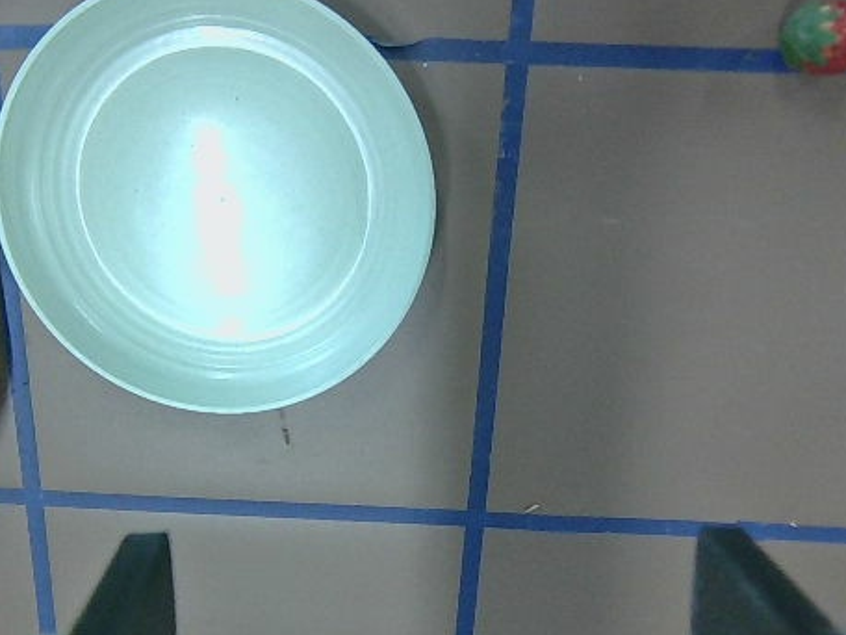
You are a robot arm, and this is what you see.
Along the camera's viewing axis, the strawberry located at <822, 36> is 0.348 m out.
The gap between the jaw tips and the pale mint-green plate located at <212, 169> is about 0.276 m.
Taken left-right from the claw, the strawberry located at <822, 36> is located 0.166 m to the right.
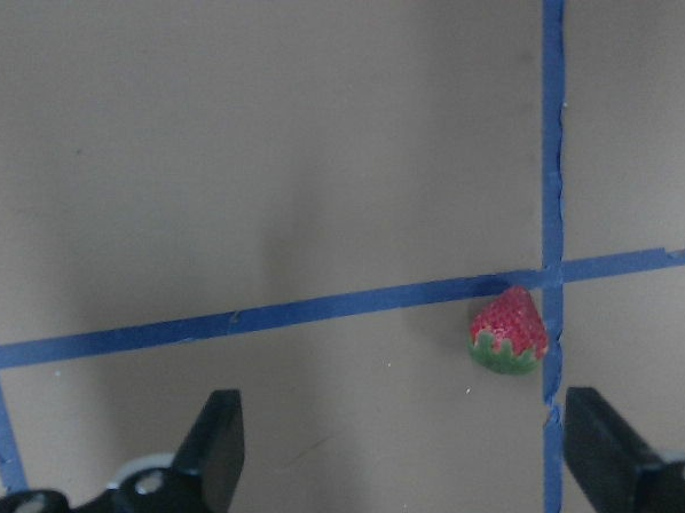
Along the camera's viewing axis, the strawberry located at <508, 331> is 0.210 m out.
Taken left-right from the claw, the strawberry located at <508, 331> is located 0.044 m to the right.
